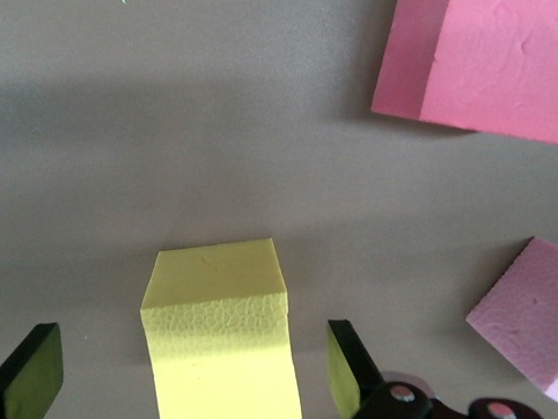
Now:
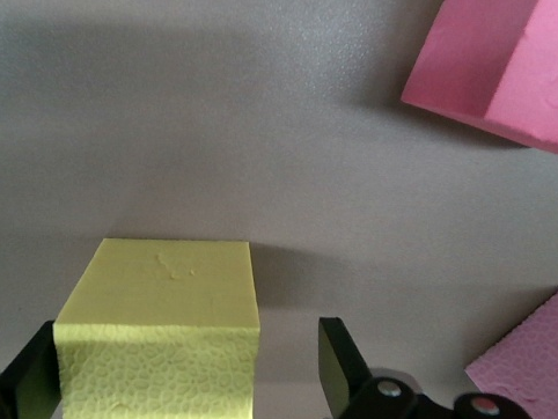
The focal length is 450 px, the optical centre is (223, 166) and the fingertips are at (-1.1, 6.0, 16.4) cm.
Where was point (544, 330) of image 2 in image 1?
[521, 275]
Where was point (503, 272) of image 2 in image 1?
[480, 233]
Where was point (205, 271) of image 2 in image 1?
[241, 262]
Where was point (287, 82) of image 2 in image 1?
[282, 111]
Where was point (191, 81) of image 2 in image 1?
[209, 121]
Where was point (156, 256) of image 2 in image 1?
[202, 257]
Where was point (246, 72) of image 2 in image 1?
[249, 108]
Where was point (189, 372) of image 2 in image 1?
[240, 332]
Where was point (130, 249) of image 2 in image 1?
[181, 256]
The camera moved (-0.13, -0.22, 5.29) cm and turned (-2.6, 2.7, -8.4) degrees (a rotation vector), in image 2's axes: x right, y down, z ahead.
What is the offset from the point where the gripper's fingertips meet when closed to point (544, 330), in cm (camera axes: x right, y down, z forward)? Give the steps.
Match in image 1: (521, 275)
Lens distortion: small
Corrected for the turn = (521, 275) rotated by (2.6, -2.7, 8.4) degrees = (472, 290)
Parallax in x = 472 - 544 = -72 px
Pixels from centre = 472 - 223 = 249 px
Depth = (focal length * move right - pixels from centre * move ahead) / parallax = (450 * (-0.13) - 249 * 5.29) / (-72) = (-58.5 - 1317.21) / (-72) = -1375.71 / (-72) = 19.1 cm
Right of the camera ~ 13.8 cm
Down from the camera ~ 7.1 cm
Offset = (right, down, depth) - fingertips = (13.8, 7.1, 19.1) - (-1.1, 6.0, 16.4) = (14.9, 1.1, 2.7) cm
Between the fingers? no
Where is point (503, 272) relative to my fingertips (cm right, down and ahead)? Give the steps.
Match in image 1: (480, 233)
Lens distortion: small
Corrected for the turn = (480, 233) rotated by (2.6, -2.7, 8.4) degrees = (440, 245)
Parallax in x = 440 - 503 = -63 px
Pixels from centre = 440 - 223 = 217 px
Depth = (focal length * move right - pixels from centre * move ahead) / parallax = (450 * (-0.13) - 217 * 5.29) / (-63) = (-58.5 - 1147.93) / (-63) = -1206.43 / (-63) = 19.1 cm
Right of the camera ~ 12.0 cm
Down from the camera ~ 4.6 cm
Offset = (right, down, depth) - fingertips = (12.0, 4.6, 19.1) - (-1.1, 6.0, 16.4) = (13.1, -1.4, 2.7) cm
Between the fingers? no
